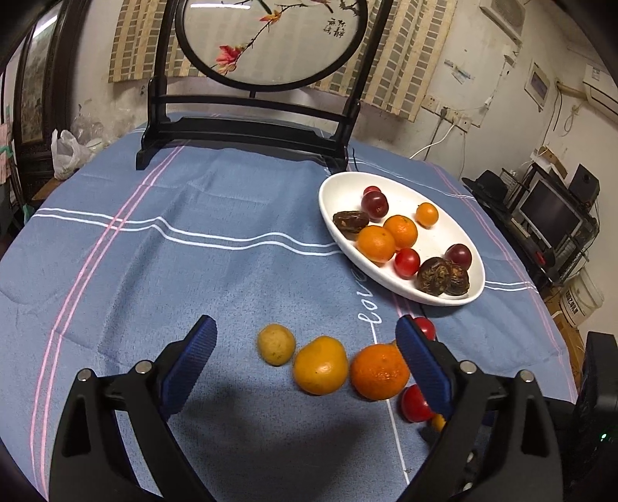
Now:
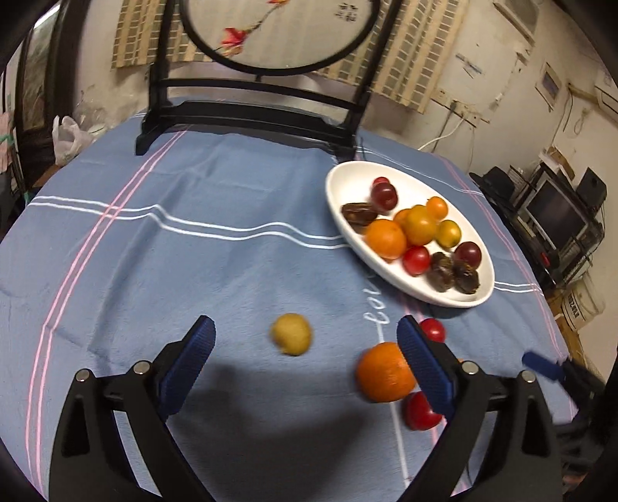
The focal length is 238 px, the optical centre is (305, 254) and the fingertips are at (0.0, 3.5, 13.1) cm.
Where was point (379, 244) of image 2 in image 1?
[369, 249]
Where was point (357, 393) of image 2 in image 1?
[354, 392]
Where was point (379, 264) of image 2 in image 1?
[371, 268]
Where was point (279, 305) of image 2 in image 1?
[277, 308]
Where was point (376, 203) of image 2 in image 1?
[366, 211]
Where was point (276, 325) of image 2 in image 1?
[275, 326]
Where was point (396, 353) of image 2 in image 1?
[391, 351]
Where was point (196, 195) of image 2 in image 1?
[196, 208]
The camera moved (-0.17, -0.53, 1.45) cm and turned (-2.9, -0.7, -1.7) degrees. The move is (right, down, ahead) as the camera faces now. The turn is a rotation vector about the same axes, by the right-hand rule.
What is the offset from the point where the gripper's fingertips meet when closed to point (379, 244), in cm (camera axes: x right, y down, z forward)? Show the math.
In image 1: (369, 249)
Lens distortion: small
With the camera's turn undone = (369, 249) rotated by (2.9, 0.7, 1.7) degrees = (373, 239)
Disparity in x = 373 - 379 = -6 px, too small to triangulate
Depth by eye ≈ 21.6 cm
Right of the camera ≈ 6.9 cm
Down from the camera ≈ -0.9 cm
From the fingertips = (right, down, depth) - fingertips = (6.9, -0.9, 21.6) - (0.0, 3.5, 13.1) = (6.9, -4.4, 8.5) cm
Between the fingers? no
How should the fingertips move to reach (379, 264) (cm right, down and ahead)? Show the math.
In image 1: (371, 268)
Lens distortion: small
With the camera's turn undone = (371, 268) rotated by (2.9, 0.7, 1.7) degrees = (374, 258)
Disparity in y = 258 - 264 = -6 px, too small to triangulate
Depth by eye ≈ 19.2 cm
Right of the camera ≈ 6.2 cm
Down from the camera ≈ 0.8 cm
From the fingertips = (right, down, depth) - fingertips = (6.2, 0.8, 19.2) - (0.0, 3.5, 13.1) = (6.2, -2.7, 6.1) cm
Between the fingers? no
